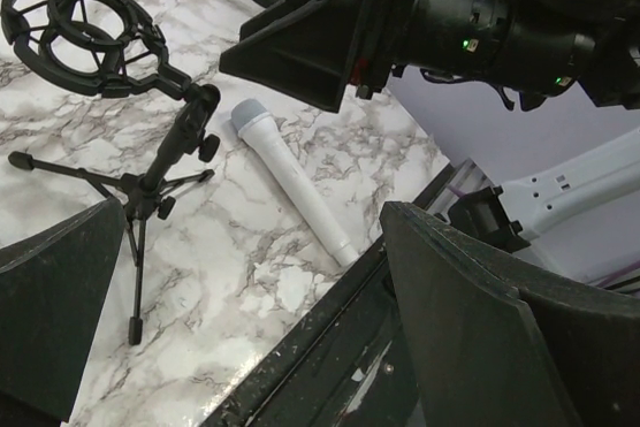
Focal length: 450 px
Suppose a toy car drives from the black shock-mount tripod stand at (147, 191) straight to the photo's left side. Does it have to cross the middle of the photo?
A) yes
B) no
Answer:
B
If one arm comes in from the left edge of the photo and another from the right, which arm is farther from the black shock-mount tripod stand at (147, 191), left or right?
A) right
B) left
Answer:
A
